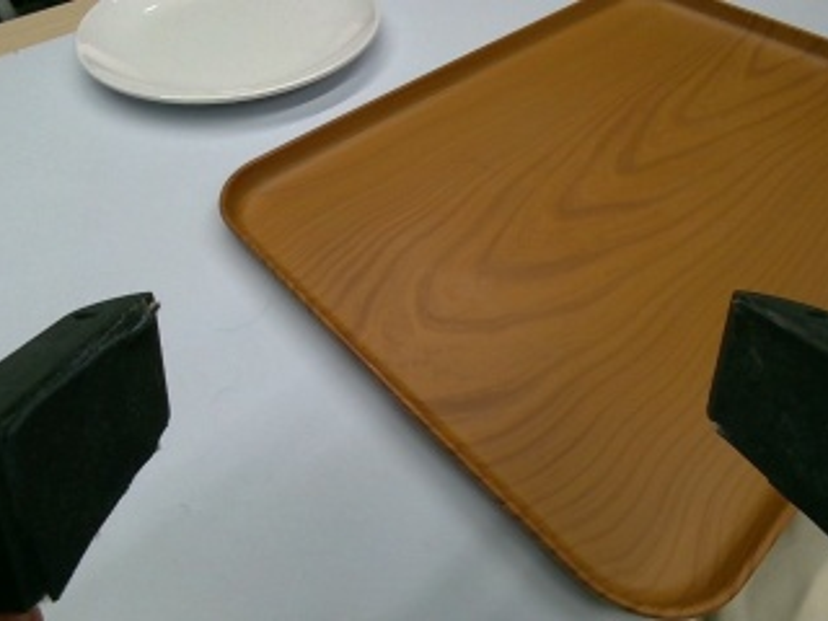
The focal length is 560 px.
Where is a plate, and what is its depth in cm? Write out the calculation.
Position in the image: (226, 45)
Edges: (76, 51), (360, 51)
Apparent span = 360 − 76 = 284 px
True span ≈ 18.0 cm
Depth = focal length × true span / apparent span = 560 × 18.0 / 284 = 35.5 cm
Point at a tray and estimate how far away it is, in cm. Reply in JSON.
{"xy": [627, 283], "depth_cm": 24.9}
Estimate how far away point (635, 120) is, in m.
0.32
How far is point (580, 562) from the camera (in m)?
0.18
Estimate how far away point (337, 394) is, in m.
0.22
